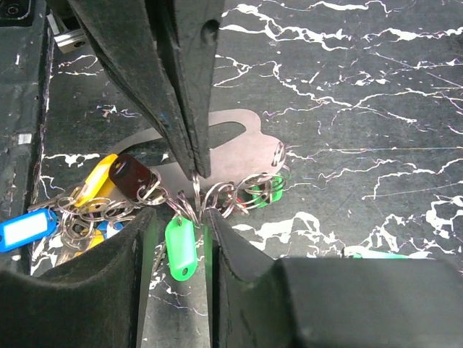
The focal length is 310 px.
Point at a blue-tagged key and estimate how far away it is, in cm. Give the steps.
Position in the image: (30, 226)
Endpoints: (17, 217), (28, 243)
Apparent size = √((28 - 17)² + (243 - 217)²) = 28 px
Physical size ≈ 2.1 cm
Depth = focal length × physical size / apparent size = 310 × 2.1 / 28 = 23.2 cm
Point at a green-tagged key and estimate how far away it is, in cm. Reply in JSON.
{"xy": [179, 235], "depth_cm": 20.5}
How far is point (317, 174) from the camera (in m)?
0.26
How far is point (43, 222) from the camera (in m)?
0.23
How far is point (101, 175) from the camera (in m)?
0.21
